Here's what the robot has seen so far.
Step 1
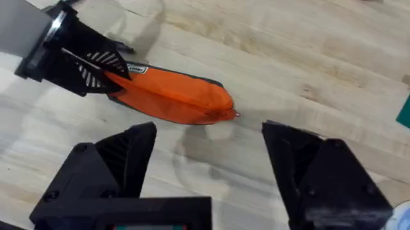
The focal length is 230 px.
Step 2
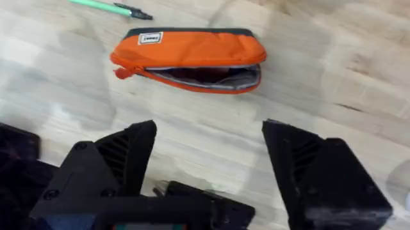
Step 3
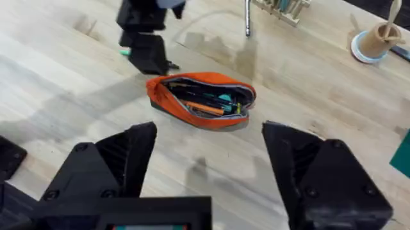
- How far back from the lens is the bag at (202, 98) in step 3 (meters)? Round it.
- about 0.50 metres
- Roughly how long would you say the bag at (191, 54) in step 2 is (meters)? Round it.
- about 0.22 metres
